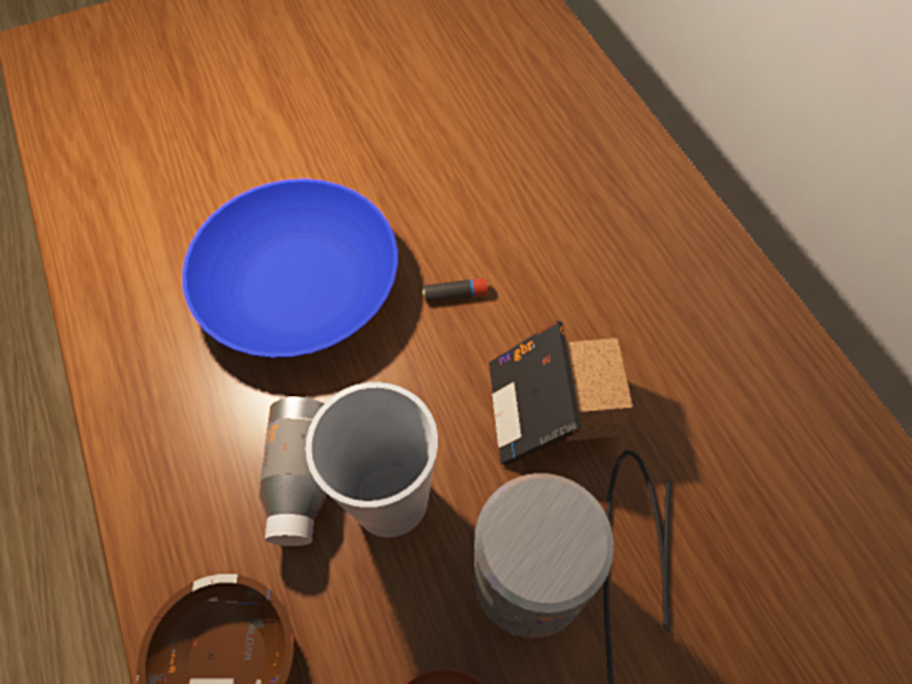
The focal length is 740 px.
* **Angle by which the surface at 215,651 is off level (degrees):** 0
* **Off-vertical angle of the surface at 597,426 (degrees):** 0
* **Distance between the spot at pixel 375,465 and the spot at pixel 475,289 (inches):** 6
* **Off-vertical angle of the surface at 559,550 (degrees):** 90
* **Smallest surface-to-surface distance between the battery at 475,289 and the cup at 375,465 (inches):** 5
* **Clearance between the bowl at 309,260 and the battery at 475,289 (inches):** 1
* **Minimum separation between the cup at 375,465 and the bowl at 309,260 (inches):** 3
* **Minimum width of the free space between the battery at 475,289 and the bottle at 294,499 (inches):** 5
